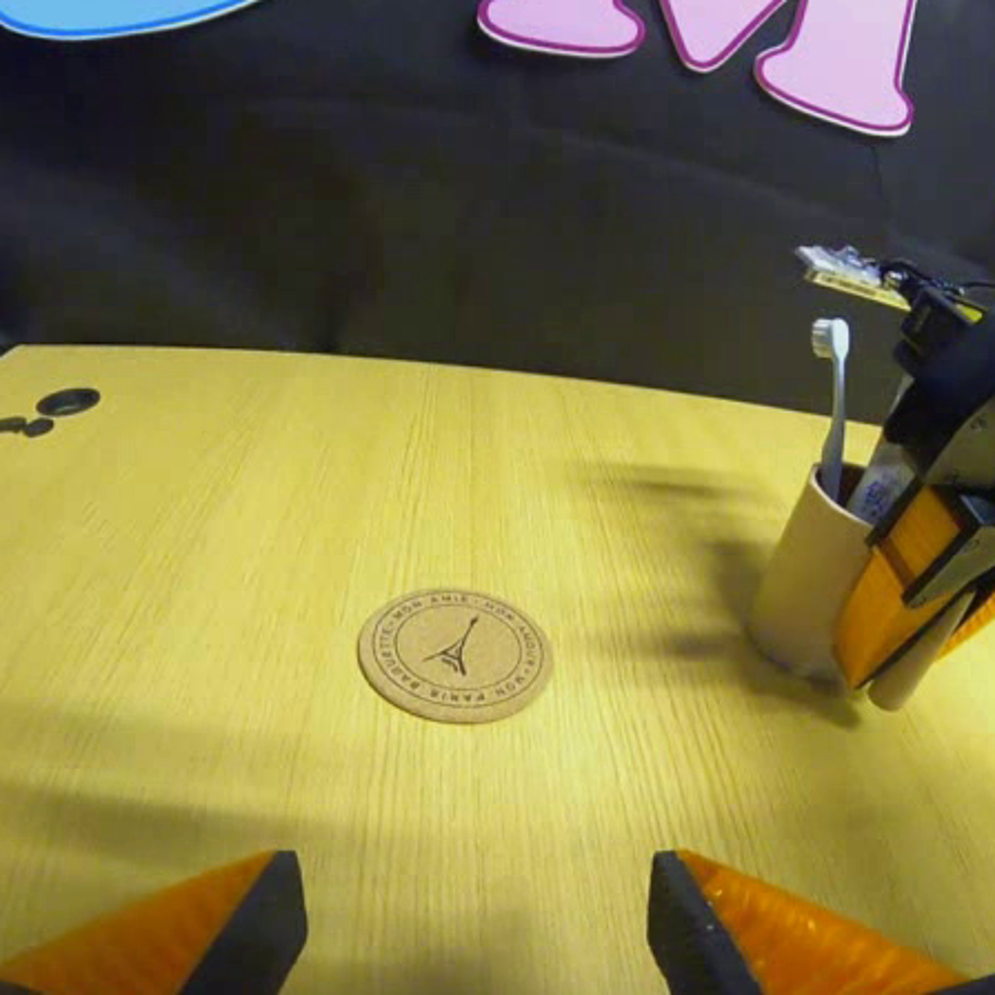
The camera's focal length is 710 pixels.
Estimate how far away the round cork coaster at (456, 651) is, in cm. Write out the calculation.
Physical size ≈ 9.0 cm
Edges: (358, 656), (551, 656)
Size in the image = 551 - 358 = 193 px
Distance = focal length · physical size / size in the image = 710 · 9.0 / 193 = 33.1 cm
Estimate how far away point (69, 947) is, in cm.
9.0
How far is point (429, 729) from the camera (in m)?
0.291
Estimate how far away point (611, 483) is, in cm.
47.6
